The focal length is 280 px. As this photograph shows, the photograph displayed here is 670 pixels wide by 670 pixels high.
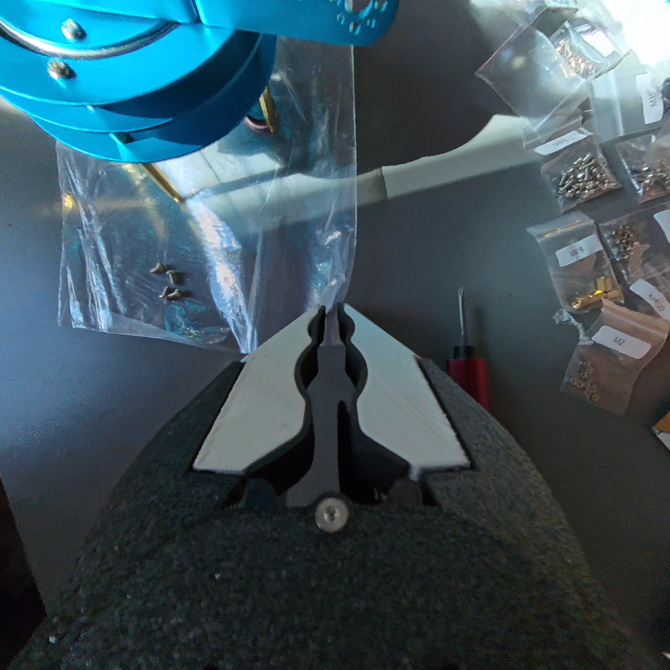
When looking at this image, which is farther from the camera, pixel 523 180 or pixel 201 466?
pixel 523 180

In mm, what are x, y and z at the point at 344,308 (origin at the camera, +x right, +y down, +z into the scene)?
(5, -12, 129)

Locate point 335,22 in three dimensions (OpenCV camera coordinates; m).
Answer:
(0.000, -0.101, 0.090)

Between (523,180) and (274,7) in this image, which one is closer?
(274,7)

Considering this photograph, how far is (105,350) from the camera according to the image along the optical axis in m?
0.161

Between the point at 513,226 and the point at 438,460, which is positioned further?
the point at 513,226

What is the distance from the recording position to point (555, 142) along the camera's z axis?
175mm

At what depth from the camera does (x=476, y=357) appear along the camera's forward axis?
163mm

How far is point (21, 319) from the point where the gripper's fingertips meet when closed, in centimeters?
17.9

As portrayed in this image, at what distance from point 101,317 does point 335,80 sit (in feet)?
0.661

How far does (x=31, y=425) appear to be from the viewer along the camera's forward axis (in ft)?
0.514

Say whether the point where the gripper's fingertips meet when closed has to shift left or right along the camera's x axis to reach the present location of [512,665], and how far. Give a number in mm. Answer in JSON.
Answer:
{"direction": "right", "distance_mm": 24}

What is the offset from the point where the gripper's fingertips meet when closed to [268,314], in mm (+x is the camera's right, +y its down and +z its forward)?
(-38, 3, 12)

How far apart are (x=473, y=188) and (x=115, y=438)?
0.841ft

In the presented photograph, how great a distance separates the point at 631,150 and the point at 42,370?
0.377 meters

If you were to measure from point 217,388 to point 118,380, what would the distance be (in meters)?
0.116

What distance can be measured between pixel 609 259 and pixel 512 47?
14.7cm

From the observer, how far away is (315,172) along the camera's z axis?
17.1 cm

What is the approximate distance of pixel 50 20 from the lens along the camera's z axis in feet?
0.307

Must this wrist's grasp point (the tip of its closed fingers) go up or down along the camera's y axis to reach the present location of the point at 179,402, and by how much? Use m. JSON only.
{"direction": "down", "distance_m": 0.054}

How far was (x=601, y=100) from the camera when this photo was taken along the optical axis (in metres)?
0.177

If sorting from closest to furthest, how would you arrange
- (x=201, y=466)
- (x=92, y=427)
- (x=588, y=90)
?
1. (x=201, y=466)
2. (x=92, y=427)
3. (x=588, y=90)

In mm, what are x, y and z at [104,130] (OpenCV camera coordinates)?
(-85, -76, 104)

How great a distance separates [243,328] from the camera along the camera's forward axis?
0.536 feet

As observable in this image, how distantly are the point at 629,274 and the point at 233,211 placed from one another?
24.1 cm

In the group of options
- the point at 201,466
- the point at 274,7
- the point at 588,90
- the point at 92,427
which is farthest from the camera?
the point at 588,90

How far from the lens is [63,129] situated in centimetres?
11.6
